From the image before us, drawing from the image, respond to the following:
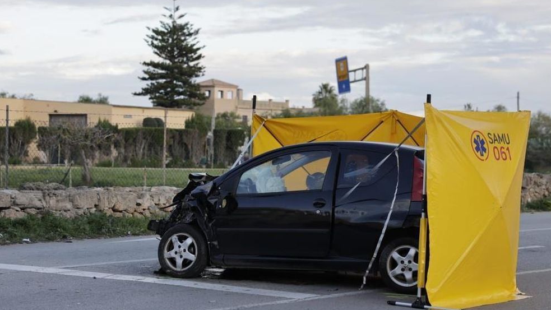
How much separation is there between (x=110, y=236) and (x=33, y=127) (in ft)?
43.6

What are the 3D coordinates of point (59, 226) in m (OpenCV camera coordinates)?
(-3.72, 1.22, 13.98)

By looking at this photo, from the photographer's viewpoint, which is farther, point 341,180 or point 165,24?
point 165,24

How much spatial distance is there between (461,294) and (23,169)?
17.1m

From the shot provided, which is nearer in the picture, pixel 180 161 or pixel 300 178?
pixel 300 178

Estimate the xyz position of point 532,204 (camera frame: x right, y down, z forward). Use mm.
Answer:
(7087, 1374, 22429)

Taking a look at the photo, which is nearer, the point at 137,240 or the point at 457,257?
the point at 457,257

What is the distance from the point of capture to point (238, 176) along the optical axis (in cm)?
913

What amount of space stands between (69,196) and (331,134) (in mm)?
5474

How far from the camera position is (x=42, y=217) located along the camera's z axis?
1427 cm

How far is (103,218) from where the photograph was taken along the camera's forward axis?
1478cm

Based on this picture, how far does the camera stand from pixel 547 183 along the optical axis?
23564 millimetres

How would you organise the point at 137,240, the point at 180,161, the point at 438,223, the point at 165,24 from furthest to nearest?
1. the point at 165,24
2. the point at 180,161
3. the point at 137,240
4. the point at 438,223

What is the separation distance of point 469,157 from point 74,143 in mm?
17511

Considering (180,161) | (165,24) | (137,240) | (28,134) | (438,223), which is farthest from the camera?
(165,24)

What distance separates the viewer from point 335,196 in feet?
28.4

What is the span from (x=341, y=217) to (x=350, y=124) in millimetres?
3819

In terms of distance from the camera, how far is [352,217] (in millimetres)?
8543

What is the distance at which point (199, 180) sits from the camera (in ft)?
32.1

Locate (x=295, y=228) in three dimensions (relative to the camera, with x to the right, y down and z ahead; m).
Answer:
(0.21, 0.79, 8.72)

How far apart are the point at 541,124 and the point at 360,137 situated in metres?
37.4

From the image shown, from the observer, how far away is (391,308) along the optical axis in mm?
7691

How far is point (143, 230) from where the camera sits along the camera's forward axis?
14.8 metres
